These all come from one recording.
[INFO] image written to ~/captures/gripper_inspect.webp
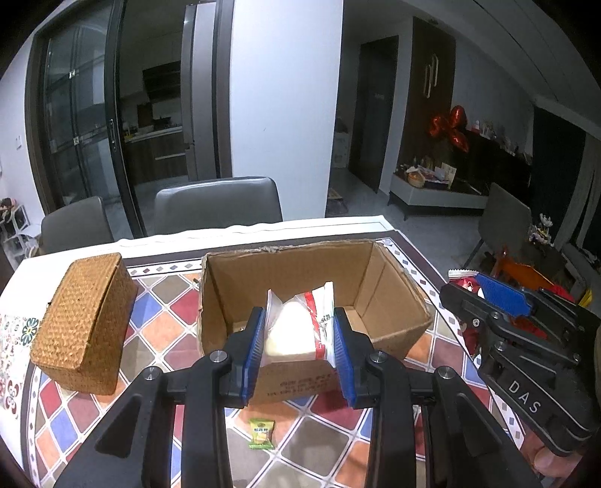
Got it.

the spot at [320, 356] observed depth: 11.1 cm.
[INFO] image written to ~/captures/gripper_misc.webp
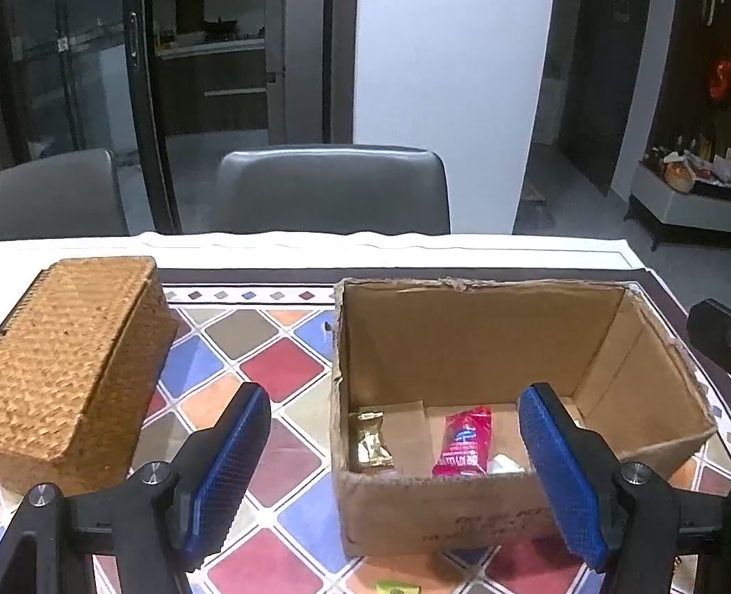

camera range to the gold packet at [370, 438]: 34.6 cm.
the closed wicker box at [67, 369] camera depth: 29.0 cm.
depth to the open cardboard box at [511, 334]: 32.0 cm.
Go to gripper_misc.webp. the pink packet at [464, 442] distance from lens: 31.2 cm.
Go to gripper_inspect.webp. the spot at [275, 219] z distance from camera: 64.2 cm.
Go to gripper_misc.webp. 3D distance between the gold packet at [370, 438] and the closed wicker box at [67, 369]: 26.6 cm.
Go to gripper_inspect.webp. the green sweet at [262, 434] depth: 21.7 cm.
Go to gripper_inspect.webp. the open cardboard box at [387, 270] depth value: 28.7 cm.
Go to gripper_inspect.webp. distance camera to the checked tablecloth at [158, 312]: 36.4 cm.
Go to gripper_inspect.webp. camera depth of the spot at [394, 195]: 236.4 cm.
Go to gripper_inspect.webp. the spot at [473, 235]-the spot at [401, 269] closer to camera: The spot at [401, 269].
